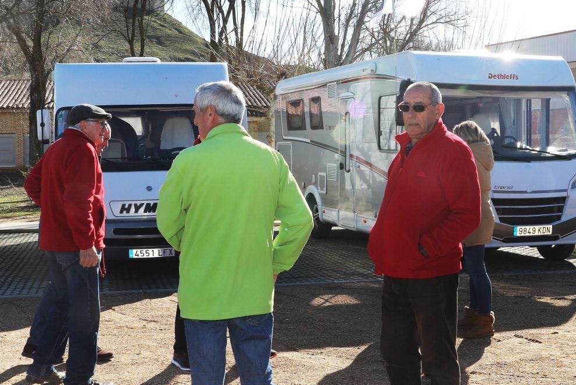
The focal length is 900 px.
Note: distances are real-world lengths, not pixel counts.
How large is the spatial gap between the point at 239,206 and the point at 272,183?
0.20 m

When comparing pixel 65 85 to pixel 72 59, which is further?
pixel 72 59

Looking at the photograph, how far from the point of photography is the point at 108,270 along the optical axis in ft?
40.2

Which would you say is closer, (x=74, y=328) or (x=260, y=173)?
(x=260, y=173)

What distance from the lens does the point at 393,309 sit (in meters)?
4.85

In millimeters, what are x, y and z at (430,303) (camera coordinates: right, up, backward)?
(738, -571, -4626)

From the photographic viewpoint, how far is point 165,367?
6.90 m

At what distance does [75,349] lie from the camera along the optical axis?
5987 millimetres

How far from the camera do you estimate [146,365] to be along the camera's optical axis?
696 cm

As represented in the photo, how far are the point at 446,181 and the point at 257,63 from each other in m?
27.3

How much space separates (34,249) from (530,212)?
27.0 feet

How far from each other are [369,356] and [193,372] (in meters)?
3.25

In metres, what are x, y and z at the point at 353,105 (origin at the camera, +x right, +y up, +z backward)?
(0.95, 1.27, -13.09)

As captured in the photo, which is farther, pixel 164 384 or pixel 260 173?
pixel 164 384

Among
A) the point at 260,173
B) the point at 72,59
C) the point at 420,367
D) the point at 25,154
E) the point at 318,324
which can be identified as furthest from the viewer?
the point at 25,154

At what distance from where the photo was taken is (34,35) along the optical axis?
3288 cm

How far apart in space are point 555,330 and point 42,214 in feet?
15.4

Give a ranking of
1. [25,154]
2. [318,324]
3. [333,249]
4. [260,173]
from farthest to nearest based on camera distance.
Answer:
[25,154] → [333,249] → [318,324] → [260,173]

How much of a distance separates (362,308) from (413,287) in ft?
15.5

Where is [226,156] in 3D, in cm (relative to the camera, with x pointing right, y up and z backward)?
(-28, 16, -403)

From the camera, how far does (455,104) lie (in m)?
11.7

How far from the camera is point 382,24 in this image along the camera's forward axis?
97.1 ft

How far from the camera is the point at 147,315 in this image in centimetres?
907
